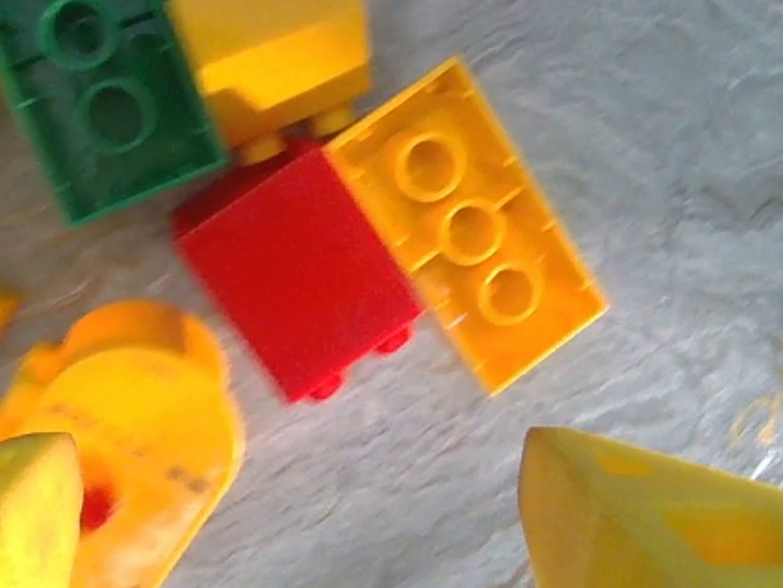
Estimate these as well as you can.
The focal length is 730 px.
If a divider were set up midway between the upturned green brick near <65, 49> and the yellow brick near <470, 225>, which compartment would the upturned green brick near <65, 49> end up in, from the camera's view: right or left?
left
Starting at the yellow brick near <470, 225> and applying the offset to the red brick near <297, 268> twice, on which side of the red brick near <297, 268> do you land, right or left?
left
Which direction, left or right, is a sideways-moving arm going if it passes over the upturned green brick near <65, 49> before the red brick near <297, 268>?
right
Does a band rising from the image's bottom edge touch the upturned green brick near <65, 49> before it touches the yellow brick near <470, 225>?
no
